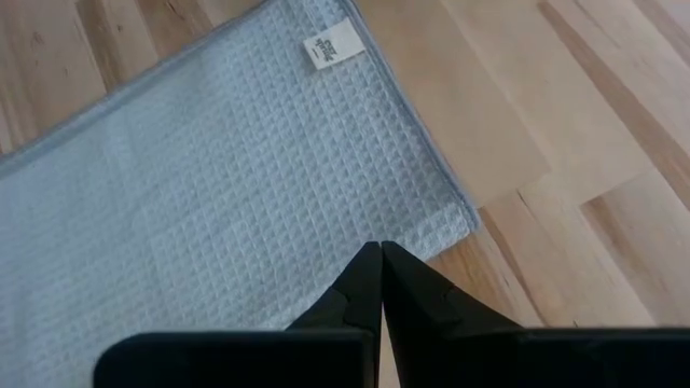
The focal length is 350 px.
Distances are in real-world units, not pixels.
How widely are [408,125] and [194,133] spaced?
13.4 centimetres

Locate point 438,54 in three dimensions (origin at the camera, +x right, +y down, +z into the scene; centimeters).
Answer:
(5.3, -8.3, 20.4)

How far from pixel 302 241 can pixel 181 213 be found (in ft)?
0.26

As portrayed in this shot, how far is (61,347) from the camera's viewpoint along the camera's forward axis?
0.21 m

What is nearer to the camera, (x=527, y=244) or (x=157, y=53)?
(x=527, y=244)

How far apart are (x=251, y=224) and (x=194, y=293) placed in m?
0.05

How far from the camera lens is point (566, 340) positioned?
3.4cm

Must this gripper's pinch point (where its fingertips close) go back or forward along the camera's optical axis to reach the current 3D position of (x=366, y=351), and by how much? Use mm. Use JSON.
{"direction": "back", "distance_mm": 74}

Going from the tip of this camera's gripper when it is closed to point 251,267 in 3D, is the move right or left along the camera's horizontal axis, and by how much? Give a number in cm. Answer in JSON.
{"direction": "left", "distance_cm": 6.5}

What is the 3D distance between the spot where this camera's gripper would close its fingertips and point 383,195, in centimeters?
8.8

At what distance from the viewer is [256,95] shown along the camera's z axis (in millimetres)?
219

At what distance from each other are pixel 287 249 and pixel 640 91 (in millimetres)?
207

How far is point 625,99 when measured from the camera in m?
0.18

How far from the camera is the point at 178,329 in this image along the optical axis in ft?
0.66

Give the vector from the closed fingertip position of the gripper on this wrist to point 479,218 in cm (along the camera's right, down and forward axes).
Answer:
(5.9, -0.7, 7.6)

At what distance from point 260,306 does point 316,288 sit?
0.03m

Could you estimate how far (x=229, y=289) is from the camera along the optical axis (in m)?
0.20

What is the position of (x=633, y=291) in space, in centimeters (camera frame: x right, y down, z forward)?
(13.8, 4.6, 16.8)

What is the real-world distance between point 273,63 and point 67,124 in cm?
15.4

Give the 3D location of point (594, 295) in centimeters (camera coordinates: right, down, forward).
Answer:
(12.1, 4.9, 17.0)

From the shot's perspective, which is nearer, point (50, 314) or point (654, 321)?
point (654, 321)

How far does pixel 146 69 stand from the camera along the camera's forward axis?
23.8 cm

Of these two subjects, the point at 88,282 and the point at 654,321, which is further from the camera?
the point at 88,282

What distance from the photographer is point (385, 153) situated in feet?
0.65

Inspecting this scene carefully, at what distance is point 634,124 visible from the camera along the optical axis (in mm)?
180
